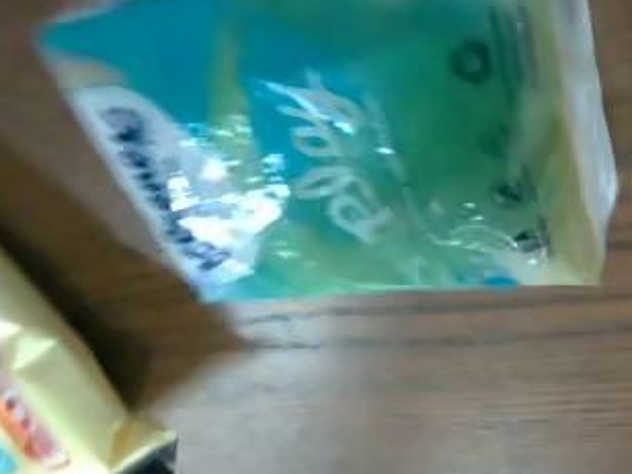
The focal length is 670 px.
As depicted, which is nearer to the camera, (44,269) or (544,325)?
(544,325)

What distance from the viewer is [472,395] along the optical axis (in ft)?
0.51

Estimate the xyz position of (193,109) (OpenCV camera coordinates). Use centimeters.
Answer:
(-1.6, -1.7, 9.3)

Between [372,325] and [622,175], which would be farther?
[372,325]

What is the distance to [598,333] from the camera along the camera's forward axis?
0.420ft

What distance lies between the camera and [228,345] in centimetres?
18.1

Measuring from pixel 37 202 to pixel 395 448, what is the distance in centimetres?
11.0

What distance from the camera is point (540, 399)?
0.15 metres

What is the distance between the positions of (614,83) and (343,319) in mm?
83

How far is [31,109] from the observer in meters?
0.16

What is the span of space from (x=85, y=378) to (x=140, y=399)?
3.6cm

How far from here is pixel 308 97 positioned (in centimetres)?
8.5

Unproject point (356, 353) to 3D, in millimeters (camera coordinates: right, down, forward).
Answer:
(10, 28, 163)

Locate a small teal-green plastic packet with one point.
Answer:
(349, 107)

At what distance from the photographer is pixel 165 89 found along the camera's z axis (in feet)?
0.31

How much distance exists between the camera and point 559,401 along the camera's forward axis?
0.473ft

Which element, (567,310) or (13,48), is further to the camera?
(13,48)

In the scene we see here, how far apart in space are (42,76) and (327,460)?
12.4 centimetres
